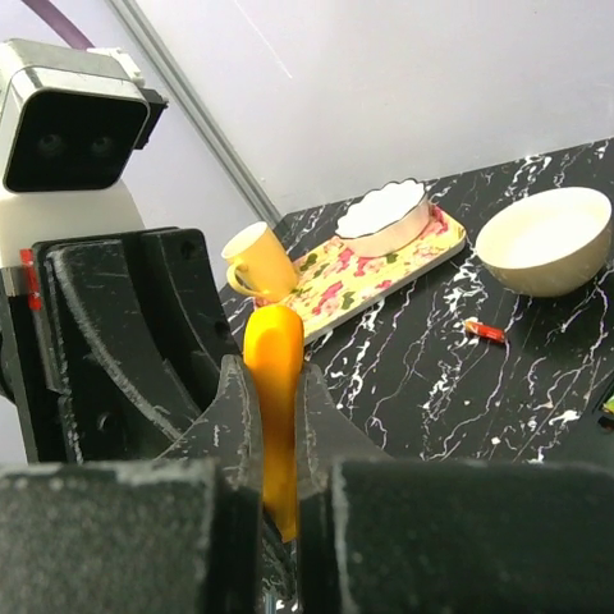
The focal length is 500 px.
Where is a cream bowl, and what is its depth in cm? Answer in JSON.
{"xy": [546, 243], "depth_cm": 47.9}
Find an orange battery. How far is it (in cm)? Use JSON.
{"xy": [479, 329], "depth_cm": 47.4}
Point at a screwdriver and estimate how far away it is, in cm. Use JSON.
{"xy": [274, 338], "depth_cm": 12.8}
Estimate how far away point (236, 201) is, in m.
1.002
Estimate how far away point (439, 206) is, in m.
0.711
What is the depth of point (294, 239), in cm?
91.6
